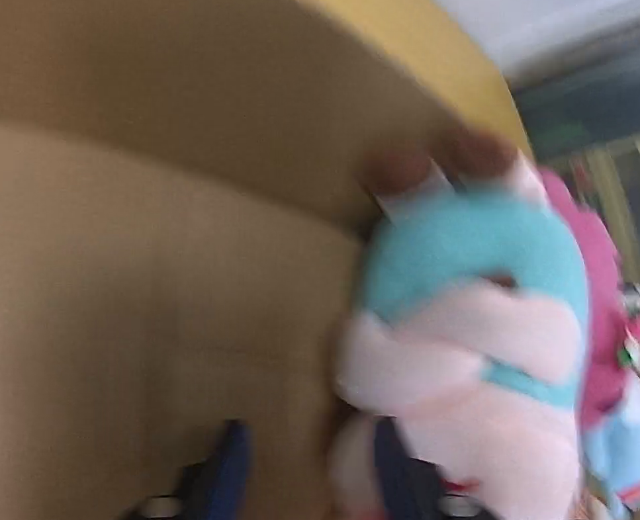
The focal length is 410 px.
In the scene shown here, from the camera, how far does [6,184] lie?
9.9 centimetres

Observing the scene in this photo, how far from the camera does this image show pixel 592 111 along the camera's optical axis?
639 millimetres

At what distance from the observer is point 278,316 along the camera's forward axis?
0.155 meters

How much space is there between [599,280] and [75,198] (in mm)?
381

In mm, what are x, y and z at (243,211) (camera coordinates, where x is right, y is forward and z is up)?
(-30, 158, 19)

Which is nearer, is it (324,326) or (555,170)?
(324,326)

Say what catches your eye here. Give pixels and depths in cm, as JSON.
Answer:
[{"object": "pig", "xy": [476, 366], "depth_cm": 11.6}]

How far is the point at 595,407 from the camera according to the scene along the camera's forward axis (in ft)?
0.865

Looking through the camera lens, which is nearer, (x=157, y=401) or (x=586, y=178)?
(x=157, y=401)

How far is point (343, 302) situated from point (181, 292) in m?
0.075

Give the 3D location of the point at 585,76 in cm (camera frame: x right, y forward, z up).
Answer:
(52.8, 63.7, 39.2)

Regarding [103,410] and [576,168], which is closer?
[103,410]

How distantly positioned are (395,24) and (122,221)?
1.150ft

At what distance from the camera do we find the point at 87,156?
0.120 metres

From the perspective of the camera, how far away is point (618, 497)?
29.7cm

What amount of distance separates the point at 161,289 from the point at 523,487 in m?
0.129

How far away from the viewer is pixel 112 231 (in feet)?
0.393

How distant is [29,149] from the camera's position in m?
0.106
